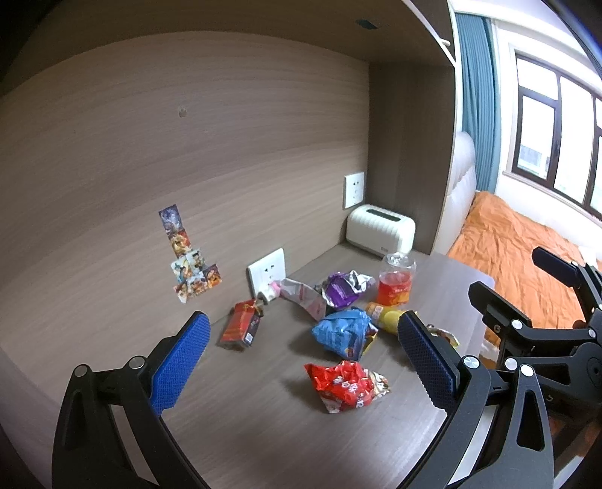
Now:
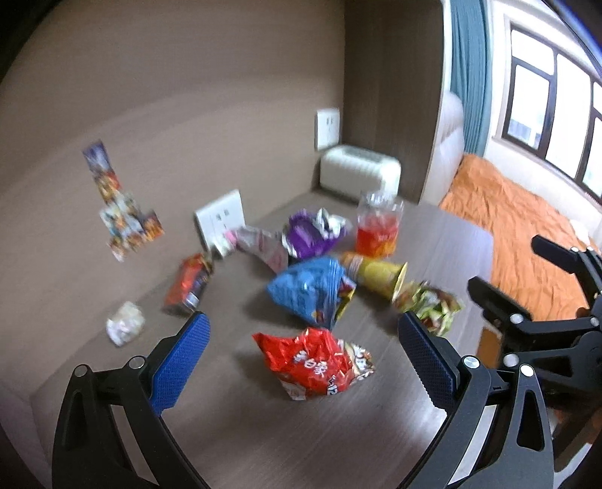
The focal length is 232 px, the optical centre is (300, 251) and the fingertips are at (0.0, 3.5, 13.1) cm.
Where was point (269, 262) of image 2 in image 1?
[309, 309]
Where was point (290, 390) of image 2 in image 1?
[329, 405]
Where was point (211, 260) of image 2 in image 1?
[261, 305]
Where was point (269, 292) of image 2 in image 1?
[313, 334]
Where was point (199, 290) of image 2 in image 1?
[254, 330]
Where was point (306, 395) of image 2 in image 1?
[339, 409]
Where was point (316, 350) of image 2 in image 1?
[349, 375]
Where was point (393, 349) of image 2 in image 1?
[405, 376]
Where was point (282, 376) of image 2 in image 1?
[325, 394]
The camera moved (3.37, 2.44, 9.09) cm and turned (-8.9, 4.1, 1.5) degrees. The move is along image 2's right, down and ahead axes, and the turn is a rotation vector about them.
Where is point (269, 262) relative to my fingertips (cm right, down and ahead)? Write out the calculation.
Same point in image 1: (309, 309)
Lens distortion: small
Corrected for the turn = (309, 309) rotated by (8.9, -4.1, -1.5) degrees = (293, 272)
Disparity in x = 293 − 269 = 24 px
Pixels from centre = 293 − 300 = -7 px
Depth = (focal length × move right − pixels from centre × move ahead) / disparity = (232 × 3.37 − (-7) × 9.09) / 24 = (781.84 − (-63.63)) / 24 = 845.47 / 24 = 35.2 cm
Right of the camera = (x − centre x) × depth / focal length = (269 − 300) × 35.2 / 232 = -4.7 cm
Down from the camera = (y − centre y) × depth / focal length = (262 − 251) × 35.2 / 232 = 1.7 cm
From the fingertips = (right, down, depth) − fingertips = (-4.7, 1.7, 35.2) − (0.0, 3.5, 13.1) = (-4.7, -1.8, 22.1) cm
Between the fingers? no
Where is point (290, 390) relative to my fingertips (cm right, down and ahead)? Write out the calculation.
Same point in image 1: (329, 405)
Lens distortion: too large to triangulate
Depth by eye ≈ 20.2 cm
Right of the camera ≈ -1.0 cm
Down from the camera ≈ 13.8 cm
From the fingertips = (right, down, depth) − fingertips = (-1.0, 13.8, 20.2) − (0.0, 3.5, 13.1) = (-1.0, 10.3, 7.1) cm
Between the fingers? no
